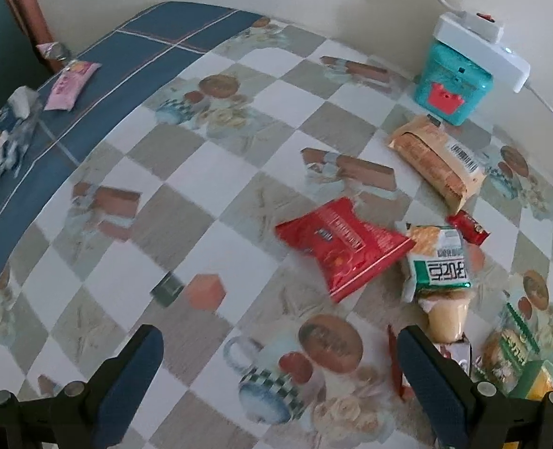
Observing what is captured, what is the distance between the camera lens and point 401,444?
0.539ft

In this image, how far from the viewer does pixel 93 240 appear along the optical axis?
0.761 ft

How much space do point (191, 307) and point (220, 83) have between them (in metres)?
0.255

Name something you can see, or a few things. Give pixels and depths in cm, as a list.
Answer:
- red packet (343,248): 18.7 cm

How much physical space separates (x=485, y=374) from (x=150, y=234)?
1.038 feet

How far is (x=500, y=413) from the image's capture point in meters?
0.047

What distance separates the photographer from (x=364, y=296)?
21.6 centimetres

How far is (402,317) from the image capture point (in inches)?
8.22

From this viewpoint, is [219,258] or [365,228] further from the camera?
[219,258]

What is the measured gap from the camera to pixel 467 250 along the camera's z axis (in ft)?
0.701

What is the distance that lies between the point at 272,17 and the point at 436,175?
1.177 feet

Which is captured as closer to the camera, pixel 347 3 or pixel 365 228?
pixel 365 228

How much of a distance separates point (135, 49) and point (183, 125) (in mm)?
232

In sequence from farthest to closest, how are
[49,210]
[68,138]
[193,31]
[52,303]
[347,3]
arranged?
[193,31], [347,3], [68,138], [49,210], [52,303]

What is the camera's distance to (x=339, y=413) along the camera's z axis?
0.585 feet

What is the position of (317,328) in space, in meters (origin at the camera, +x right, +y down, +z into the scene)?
(0.031, 0.077, 0.206)

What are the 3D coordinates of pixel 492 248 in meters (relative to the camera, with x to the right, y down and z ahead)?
(0.218, 0.020, 0.234)

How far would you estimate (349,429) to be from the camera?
6.79 inches
